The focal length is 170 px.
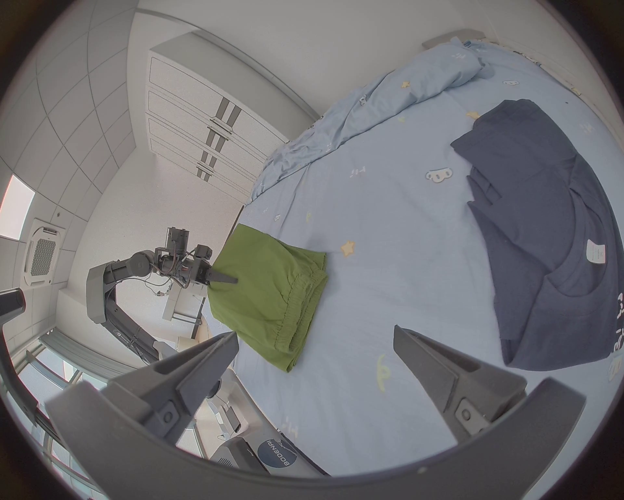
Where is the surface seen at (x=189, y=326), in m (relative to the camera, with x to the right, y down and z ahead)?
(-2.425, 1.502, 2.755)

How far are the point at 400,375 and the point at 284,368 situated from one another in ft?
0.718

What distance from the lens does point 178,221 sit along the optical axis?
2.668 m

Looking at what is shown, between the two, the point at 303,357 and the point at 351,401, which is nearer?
the point at 351,401

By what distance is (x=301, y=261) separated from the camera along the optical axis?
0.355 m

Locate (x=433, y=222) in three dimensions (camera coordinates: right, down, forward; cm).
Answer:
(19.8, -4.5, 23.4)

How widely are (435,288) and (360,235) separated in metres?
0.178

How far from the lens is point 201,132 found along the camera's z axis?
1269 millimetres

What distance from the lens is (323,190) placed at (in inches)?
20.76

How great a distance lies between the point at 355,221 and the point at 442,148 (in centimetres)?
25.1

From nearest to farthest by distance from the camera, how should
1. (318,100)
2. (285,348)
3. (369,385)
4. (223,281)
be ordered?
(369,385) → (285,348) → (223,281) → (318,100)

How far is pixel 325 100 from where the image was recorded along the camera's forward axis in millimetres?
1239

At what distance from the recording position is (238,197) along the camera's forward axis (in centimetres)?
233.6

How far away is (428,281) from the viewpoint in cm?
20.9

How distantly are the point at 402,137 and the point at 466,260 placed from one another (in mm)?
363

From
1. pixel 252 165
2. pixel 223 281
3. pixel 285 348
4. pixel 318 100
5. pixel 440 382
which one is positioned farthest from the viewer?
pixel 252 165

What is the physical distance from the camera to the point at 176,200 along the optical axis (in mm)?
2625

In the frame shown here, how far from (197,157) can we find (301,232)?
6.665 feet

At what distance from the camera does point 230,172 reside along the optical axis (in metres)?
1.812

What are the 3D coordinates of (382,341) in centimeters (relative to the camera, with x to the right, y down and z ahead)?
(10.5, 13.4, 21.9)

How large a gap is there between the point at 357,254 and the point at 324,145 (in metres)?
0.547

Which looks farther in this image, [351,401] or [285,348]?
[285,348]

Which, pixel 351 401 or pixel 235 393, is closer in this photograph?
pixel 351 401
